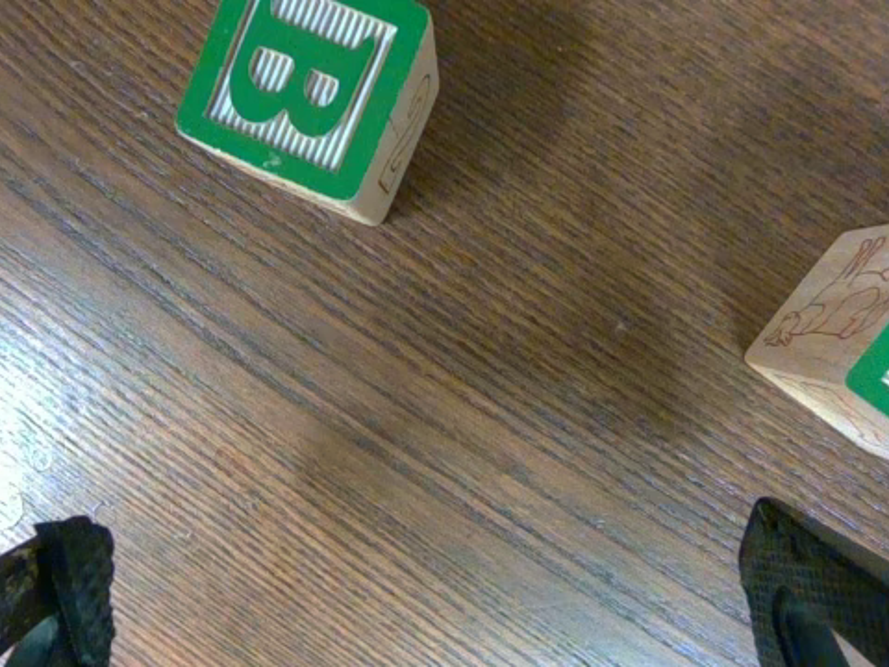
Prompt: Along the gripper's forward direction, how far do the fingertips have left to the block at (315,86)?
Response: 2.4 centimetres

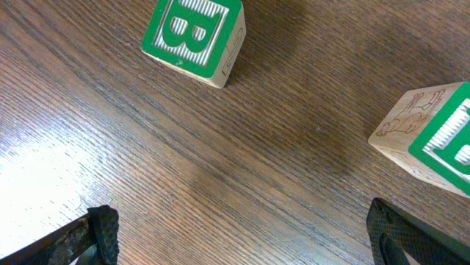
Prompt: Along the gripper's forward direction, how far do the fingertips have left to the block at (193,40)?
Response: 2.2 centimetres

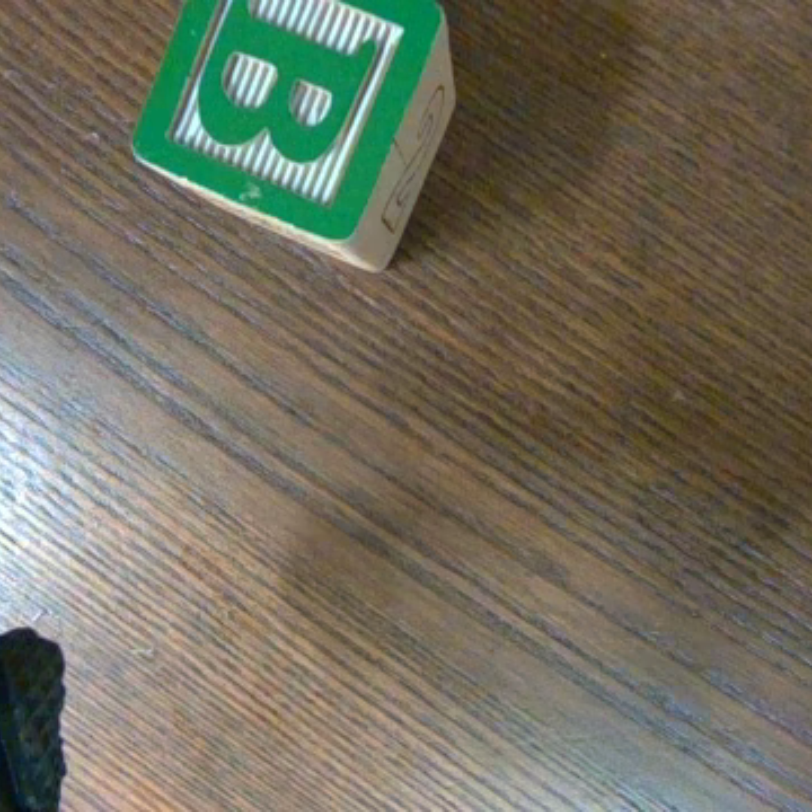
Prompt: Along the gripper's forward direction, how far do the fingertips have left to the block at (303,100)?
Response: 2.9 centimetres

